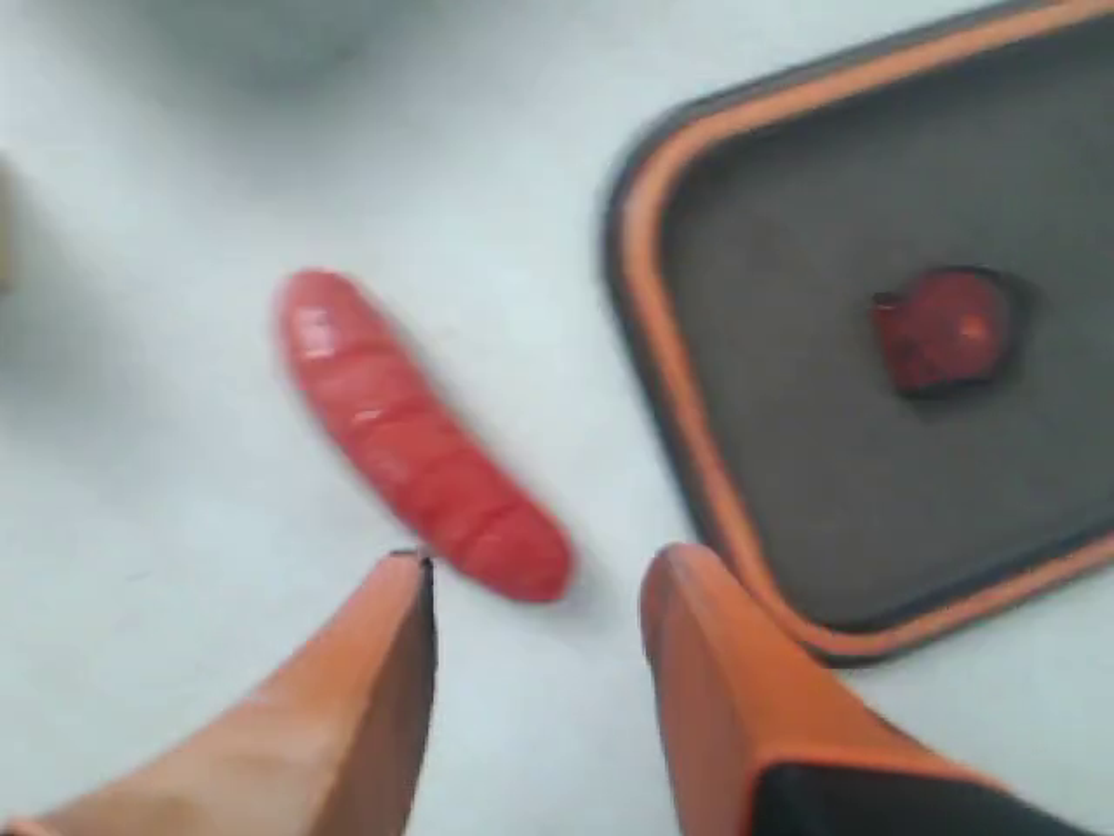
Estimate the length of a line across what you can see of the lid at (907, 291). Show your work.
True size ≈ 16.2 cm
Opposite edges: (832, 56), (1008, 607)
Apparent size = √((1008 - 832)² + (607 - 56)²) = 578 px
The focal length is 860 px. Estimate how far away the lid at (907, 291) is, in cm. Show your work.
Depth = focal length × true size / apparent size = 860 × 16.2 / 578 = 24.1 cm
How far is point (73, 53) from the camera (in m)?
0.192
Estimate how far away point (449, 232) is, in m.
0.212
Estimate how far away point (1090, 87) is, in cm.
25.1
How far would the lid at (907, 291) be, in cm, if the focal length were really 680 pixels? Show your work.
Depth = focal length × true size / apparent size = 680 × 16.2 / 578 = 19.1 cm
